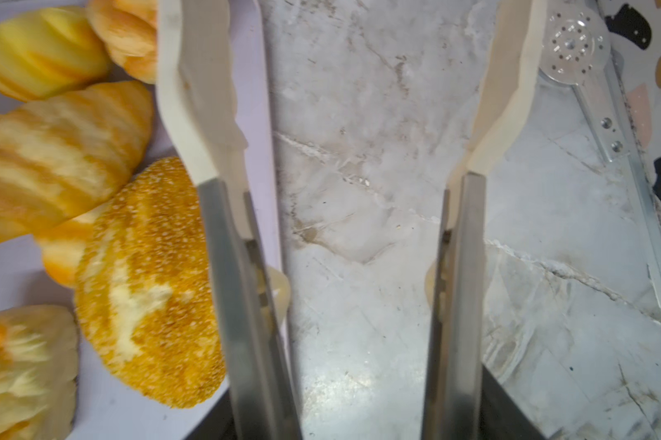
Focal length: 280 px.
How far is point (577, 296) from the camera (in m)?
0.228
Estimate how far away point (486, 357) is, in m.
0.226
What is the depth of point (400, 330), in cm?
22.9
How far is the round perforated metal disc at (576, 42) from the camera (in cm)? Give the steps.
Real size ≈ 6.5 cm
Edges: (571, 84), (582, 5)
Apparent size = √((582 - 571)² + (84 - 5)²) = 80 px
Distance from the camera = focal length × real size / apparent size = 280 × 6.5 / 80 = 22.8 cm
